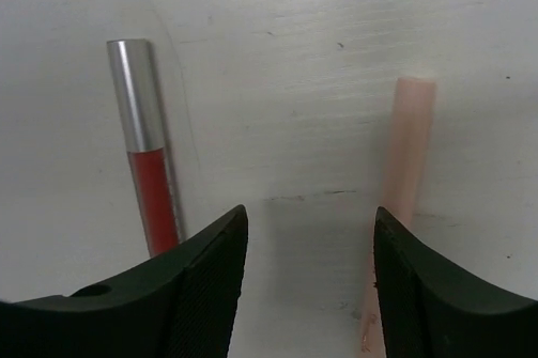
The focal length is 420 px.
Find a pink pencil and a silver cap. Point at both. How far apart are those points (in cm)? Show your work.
Pink pencil: pixel (414, 97), depth ≈ 14.9 cm
Silver cap: pixel (128, 55), depth ≈ 15.1 cm
Difference across the image ≈ 10.4 cm
Depth difference = 15.1 - 14.9 = 0.2 cm
Total distance = √(difference across the image² + depth difference²) = √(10.4² + 0.2²) = 10.4 cm
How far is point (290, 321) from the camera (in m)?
0.18
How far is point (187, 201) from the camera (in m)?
0.17
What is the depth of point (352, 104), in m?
0.15
